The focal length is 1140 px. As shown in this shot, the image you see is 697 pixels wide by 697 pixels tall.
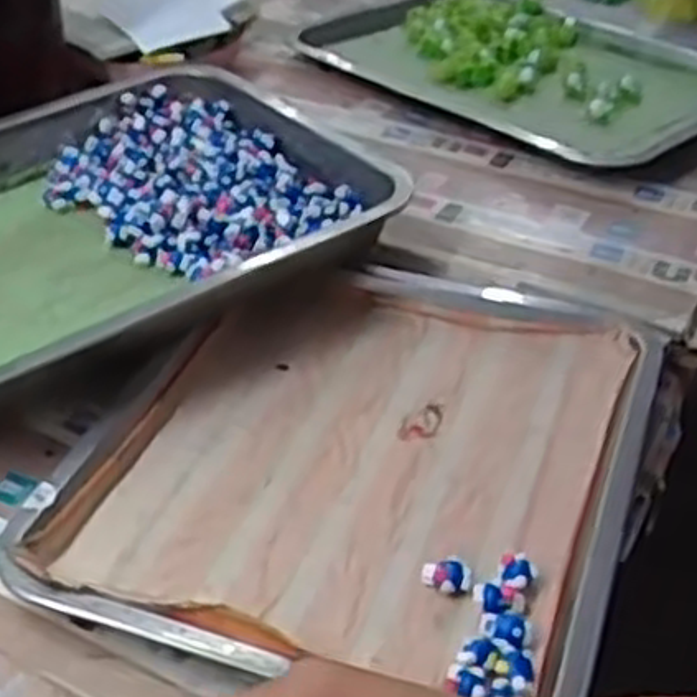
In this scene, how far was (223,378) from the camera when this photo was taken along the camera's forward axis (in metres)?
0.623

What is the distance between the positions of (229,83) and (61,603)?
1.352ft

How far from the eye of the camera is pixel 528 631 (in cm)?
48.5

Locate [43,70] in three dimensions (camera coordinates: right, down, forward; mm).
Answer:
(-215, -197, 796)

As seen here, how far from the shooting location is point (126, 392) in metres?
0.604

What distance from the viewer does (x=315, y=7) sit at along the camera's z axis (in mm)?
996

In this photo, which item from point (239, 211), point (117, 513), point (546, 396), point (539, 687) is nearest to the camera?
point (539, 687)

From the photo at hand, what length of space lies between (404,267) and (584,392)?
13.7 cm

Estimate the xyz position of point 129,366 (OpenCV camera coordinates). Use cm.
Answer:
(-12.0, 1.0, 61.7)

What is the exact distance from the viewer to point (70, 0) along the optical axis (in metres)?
0.866

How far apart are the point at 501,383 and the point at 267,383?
13.0 centimetres

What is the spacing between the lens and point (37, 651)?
48.2 cm

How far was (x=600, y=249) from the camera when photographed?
70.4cm

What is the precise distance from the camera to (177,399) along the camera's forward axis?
1.978 ft

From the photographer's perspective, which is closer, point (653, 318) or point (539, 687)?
point (539, 687)

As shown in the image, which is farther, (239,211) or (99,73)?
(99,73)

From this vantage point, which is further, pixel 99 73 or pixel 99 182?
pixel 99 73

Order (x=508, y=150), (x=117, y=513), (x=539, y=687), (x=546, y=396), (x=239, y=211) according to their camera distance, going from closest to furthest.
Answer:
(x=539, y=687), (x=117, y=513), (x=546, y=396), (x=239, y=211), (x=508, y=150)

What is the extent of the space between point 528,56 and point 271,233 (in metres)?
0.335

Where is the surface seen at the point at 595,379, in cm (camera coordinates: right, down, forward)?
(13.2, 1.7, 61.8)

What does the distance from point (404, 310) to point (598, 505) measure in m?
0.177

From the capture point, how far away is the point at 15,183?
2.431 ft

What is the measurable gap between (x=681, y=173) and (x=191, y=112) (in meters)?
0.328
